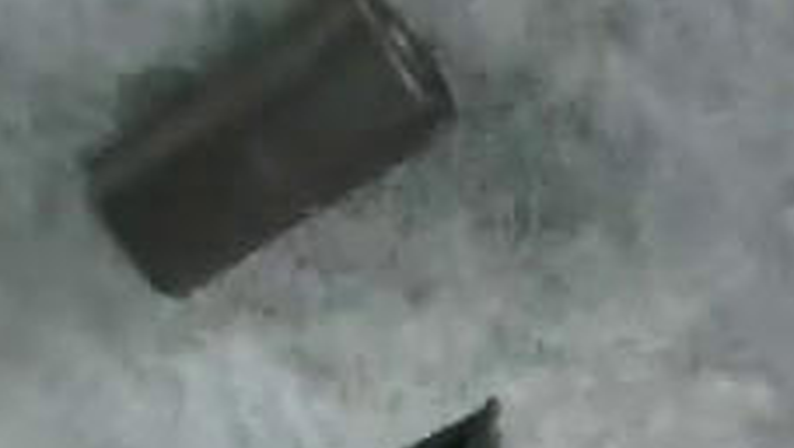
**How long is the loose sleeve at pixel x=267, y=134 in reality in centimeters?**
3.6 centimeters

